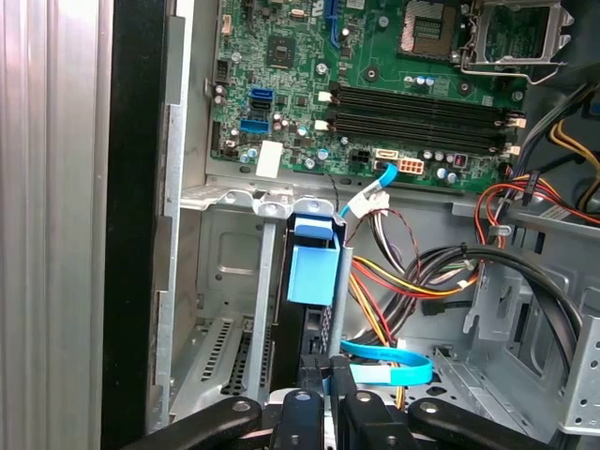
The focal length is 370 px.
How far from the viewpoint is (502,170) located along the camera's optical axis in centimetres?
30.1

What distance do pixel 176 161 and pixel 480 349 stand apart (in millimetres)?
299

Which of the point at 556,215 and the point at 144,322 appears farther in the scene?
the point at 556,215

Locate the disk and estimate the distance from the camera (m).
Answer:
(313, 267), 0.168 m

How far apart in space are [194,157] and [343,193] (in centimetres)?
12.4

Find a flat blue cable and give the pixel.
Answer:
(388, 367)

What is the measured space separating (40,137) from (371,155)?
0.903 feet

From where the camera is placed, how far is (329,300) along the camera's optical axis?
171mm

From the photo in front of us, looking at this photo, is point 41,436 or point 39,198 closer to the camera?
point 39,198

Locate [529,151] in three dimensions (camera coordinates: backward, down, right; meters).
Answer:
(-0.294, -0.063, 0.183)

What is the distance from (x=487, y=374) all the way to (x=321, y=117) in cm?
25.1

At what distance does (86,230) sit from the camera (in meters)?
0.322

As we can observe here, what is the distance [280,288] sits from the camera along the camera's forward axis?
0.173 metres

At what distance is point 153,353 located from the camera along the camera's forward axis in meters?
0.159

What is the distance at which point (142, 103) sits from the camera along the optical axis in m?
0.138

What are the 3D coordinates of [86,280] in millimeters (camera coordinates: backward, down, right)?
(-330, 46, -192)

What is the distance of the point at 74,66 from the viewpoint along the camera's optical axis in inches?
11.72

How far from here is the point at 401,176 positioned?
30.4cm

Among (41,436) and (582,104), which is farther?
(41,436)
